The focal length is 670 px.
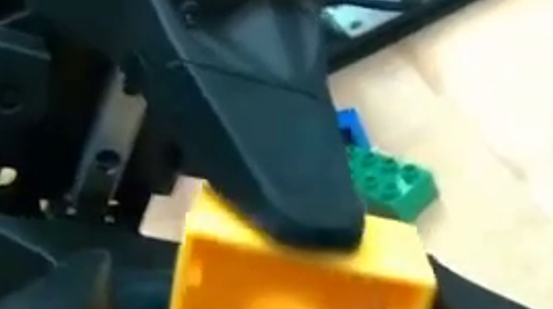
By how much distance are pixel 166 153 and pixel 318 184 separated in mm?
70

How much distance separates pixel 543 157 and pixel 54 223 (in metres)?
0.306

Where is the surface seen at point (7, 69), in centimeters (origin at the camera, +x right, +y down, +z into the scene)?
(-5.6, -1.8, 13.3)

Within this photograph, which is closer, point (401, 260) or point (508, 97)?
point (401, 260)

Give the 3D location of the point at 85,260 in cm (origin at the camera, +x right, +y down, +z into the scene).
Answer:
(-2.8, 1.5, 9.4)

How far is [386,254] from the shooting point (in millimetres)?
89

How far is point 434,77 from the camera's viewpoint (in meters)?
0.490

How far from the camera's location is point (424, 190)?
383 millimetres

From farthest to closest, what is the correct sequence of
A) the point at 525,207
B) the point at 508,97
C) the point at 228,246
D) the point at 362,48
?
the point at 362,48
the point at 508,97
the point at 525,207
the point at 228,246

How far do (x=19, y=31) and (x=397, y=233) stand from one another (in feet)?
0.295

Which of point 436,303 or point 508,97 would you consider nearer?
point 436,303

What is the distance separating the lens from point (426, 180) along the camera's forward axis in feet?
1.253

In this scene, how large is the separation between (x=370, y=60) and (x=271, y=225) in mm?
477

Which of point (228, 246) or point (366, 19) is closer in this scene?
point (228, 246)

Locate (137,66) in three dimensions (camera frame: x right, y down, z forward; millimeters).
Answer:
(-24, -15, 113)

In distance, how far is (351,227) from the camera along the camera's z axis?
3.37 inches

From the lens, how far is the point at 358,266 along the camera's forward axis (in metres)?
0.084

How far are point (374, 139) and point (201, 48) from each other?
0.362 meters

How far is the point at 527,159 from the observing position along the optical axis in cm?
38.7

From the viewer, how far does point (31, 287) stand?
8.3cm

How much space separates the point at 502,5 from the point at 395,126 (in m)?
0.144

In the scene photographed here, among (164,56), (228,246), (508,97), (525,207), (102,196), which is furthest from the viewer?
(508,97)

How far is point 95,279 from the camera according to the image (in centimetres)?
8.9
